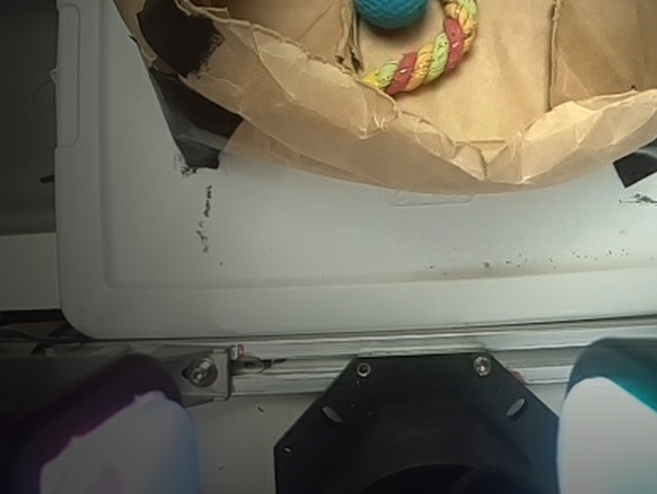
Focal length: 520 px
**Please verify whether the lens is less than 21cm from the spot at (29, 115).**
No.

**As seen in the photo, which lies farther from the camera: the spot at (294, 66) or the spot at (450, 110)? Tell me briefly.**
The spot at (450, 110), it's more distant.

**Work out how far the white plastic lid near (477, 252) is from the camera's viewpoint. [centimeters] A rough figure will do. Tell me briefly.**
Estimated at 27cm.

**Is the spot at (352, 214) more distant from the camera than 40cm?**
No.

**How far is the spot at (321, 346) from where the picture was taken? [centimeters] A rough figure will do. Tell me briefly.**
Looks like 28cm.

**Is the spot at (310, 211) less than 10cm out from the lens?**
No.

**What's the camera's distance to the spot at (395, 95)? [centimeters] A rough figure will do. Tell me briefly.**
Estimated at 27cm.

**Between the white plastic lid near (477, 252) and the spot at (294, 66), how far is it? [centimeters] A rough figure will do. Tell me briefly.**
roughly 16cm

